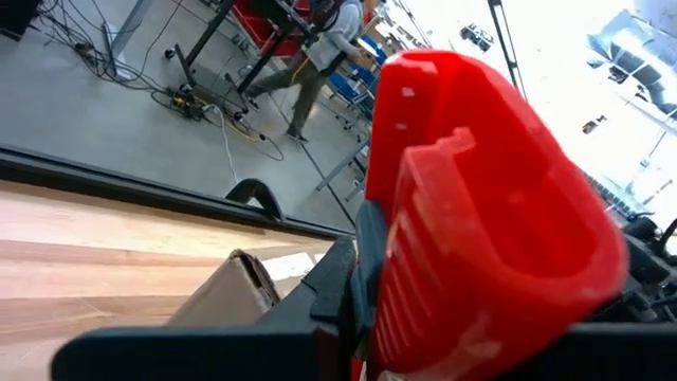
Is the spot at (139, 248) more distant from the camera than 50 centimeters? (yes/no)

no

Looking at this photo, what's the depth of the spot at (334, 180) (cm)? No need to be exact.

~366 centimeters

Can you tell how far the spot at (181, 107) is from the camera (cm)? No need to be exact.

~234 centimeters

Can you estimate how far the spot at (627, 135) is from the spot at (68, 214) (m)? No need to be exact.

~4.43 meters

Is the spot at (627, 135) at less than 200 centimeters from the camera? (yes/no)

no

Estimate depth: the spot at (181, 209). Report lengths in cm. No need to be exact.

~38 centimeters

